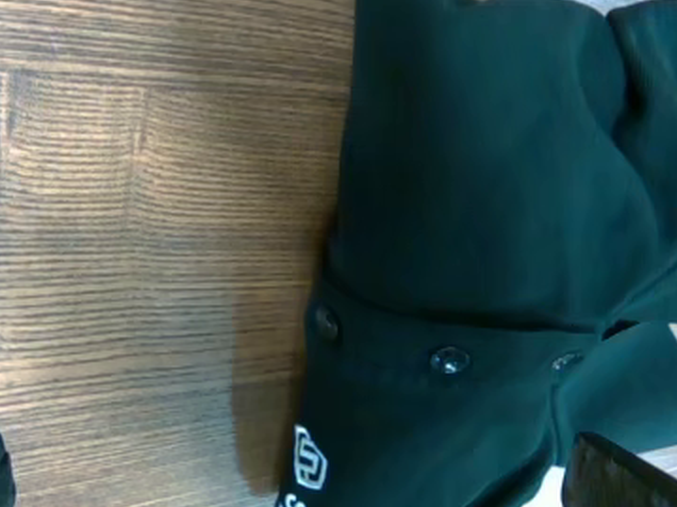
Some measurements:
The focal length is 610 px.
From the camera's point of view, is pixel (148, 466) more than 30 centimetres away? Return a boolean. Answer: false
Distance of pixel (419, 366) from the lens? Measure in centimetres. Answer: 19.0 centimetres
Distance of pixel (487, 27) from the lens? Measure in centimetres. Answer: 16.3 centimetres
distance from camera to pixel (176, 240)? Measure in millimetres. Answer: 192 millimetres
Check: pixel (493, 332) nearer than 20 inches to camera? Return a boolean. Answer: true
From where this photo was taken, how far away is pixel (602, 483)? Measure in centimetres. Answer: 8.8 centimetres
